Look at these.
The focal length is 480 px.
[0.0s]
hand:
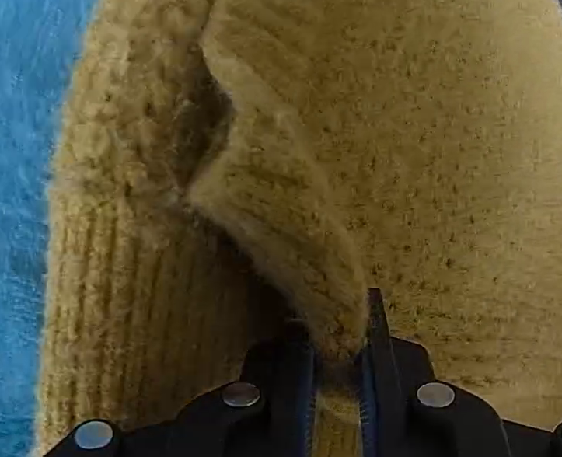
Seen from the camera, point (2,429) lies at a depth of 8.7 centimeters.
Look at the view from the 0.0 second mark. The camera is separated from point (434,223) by 14.6 centimeters.
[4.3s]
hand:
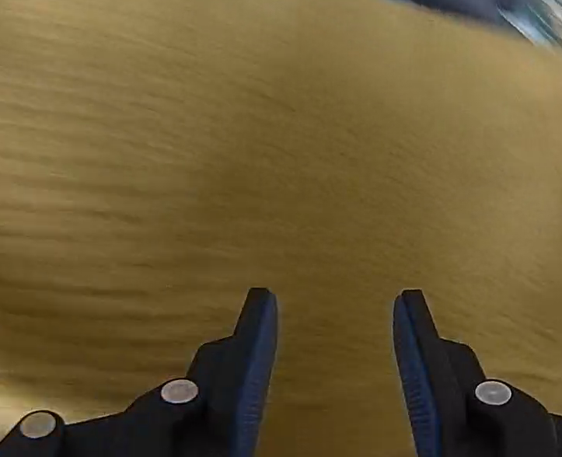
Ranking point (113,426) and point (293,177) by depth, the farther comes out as point (293,177).
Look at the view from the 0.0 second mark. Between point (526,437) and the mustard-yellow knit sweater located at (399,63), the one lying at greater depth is the mustard-yellow knit sweater located at (399,63).
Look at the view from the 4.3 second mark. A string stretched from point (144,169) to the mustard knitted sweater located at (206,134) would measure 2.9 centimeters.
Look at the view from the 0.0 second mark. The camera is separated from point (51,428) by 8.9 centimeters.
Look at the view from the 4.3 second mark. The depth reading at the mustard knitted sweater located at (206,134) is 17.6 centimeters.
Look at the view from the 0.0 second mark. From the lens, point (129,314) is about 9.3 centimeters away.
